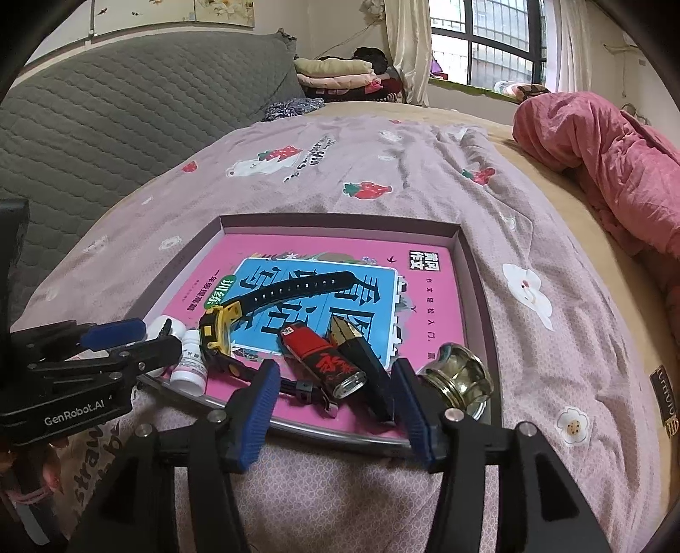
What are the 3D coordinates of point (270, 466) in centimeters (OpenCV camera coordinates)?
(-4.2, 10.4, 13.2)

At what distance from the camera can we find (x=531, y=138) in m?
0.541

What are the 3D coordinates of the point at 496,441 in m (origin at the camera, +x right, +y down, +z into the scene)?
(0.050, 0.046, 0.062)

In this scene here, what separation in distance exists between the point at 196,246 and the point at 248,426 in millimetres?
268

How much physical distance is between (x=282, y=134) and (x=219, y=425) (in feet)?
2.461

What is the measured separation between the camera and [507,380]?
166 millimetres

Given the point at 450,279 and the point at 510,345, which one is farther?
the point at 450,279

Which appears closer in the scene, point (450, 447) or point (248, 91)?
point (450, 447)

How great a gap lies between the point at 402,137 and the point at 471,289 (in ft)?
1.648

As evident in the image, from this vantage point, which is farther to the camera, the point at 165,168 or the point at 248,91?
the point at 248,91

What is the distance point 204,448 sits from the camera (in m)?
0.057

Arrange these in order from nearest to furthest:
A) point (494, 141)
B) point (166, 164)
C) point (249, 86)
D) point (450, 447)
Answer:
point (450, 447) < point (166, 164) < point (494, 141) < point (249, 86)

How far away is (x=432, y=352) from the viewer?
17.9cm

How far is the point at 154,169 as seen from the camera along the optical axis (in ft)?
1.860

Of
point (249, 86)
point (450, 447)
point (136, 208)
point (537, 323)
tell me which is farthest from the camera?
point (249, 86)

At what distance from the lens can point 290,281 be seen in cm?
21.7

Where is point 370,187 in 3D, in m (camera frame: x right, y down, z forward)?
(0.050, -0.166, 0.368)

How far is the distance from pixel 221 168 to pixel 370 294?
0.483 metres

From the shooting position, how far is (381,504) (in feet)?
0.367

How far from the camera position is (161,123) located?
0.536 m

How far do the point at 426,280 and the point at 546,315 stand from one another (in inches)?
5.39

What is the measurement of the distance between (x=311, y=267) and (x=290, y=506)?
0.208 m

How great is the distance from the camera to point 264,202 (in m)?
0.356
